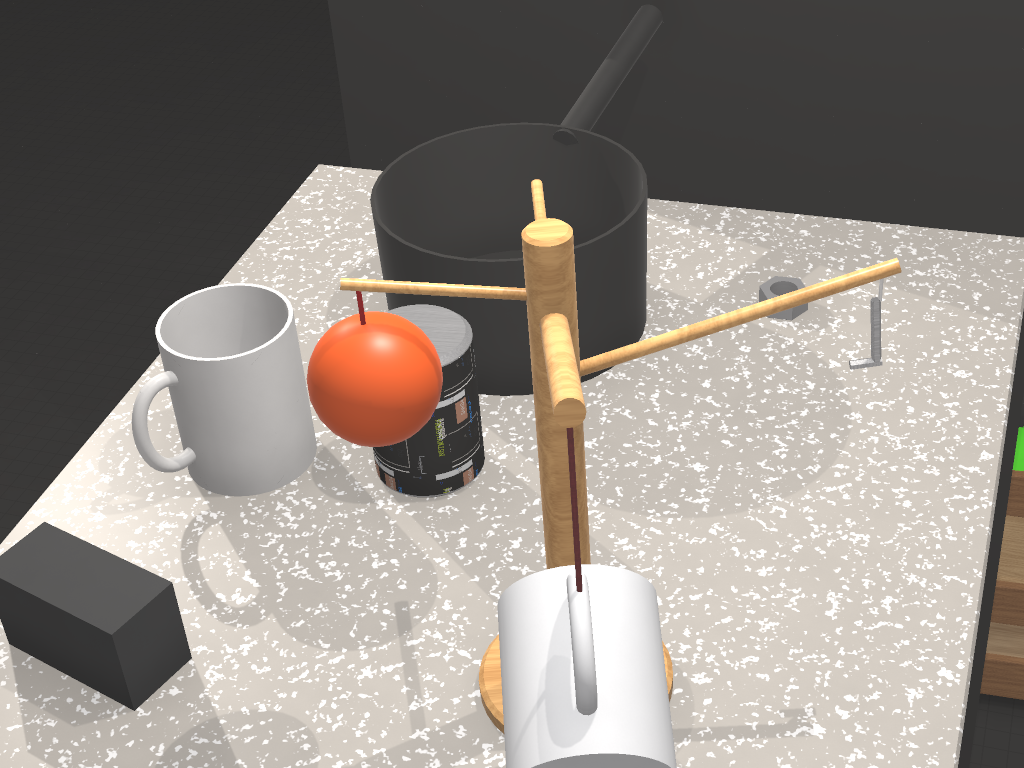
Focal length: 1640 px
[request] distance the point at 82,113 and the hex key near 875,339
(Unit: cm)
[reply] ~310.4 centimetres.
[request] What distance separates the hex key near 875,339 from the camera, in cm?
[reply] ~80.8 centimetres.
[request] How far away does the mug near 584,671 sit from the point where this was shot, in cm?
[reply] ~73.9 centimetres.
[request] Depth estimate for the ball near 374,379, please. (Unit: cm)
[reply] ~77.5 centimetres.
